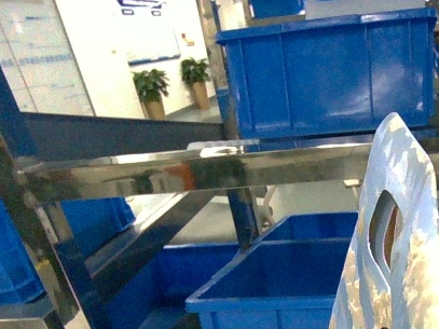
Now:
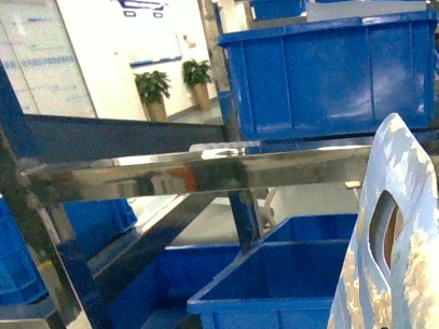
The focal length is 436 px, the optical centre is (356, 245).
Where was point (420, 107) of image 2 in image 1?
[419, 105]
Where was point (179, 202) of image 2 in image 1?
[177, 200]
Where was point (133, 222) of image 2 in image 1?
[131, 221]
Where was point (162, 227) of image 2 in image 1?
[160, 225]
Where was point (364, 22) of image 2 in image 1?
[362, 19]
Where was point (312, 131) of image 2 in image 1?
[310, 129]
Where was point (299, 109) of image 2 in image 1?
[297, 107]
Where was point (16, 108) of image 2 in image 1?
[13, 106]
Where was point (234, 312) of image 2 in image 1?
[233, 311]
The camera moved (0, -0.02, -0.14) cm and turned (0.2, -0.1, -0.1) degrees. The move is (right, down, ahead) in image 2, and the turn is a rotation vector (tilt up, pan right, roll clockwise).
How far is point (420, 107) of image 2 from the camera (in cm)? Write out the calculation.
In image 1: (419, 105)
Lens distortion: small
Without the rotation = (419, 105) rotated by (-0.2, 0.1, 0.1) degrees = (420, 107)
Disparity in x = 420 - 420 = 0 px, too small to triangulate
Depth by eye ≈ 69.4 cm
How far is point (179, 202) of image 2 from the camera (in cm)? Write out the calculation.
In image 1: (177, 200)
Lens distortion: small
Without the rotation = (177, 200) rotated by (-0.2, 0.1, 0.1) degrees = (178, 201)
Disparity in x = 178 - 179 = -1 px, too small to triangulate
Depth by eye ≈ 90.6 cm
